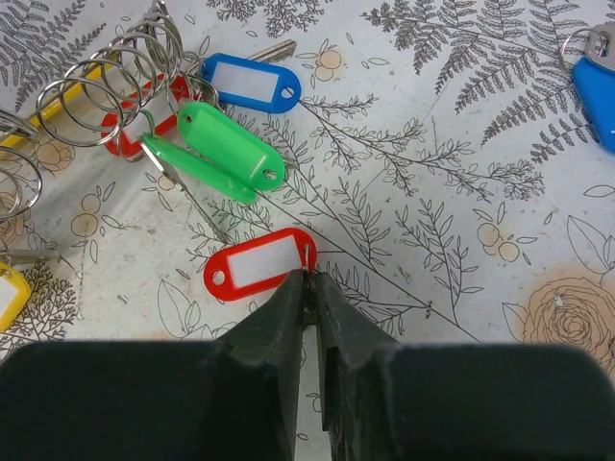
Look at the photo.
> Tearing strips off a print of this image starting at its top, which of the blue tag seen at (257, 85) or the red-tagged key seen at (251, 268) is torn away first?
the blue tag
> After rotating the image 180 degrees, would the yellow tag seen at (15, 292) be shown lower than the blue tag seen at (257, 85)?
no
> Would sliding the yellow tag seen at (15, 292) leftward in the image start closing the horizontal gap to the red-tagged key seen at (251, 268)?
no
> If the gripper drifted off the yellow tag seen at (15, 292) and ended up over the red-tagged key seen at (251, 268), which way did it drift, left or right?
right
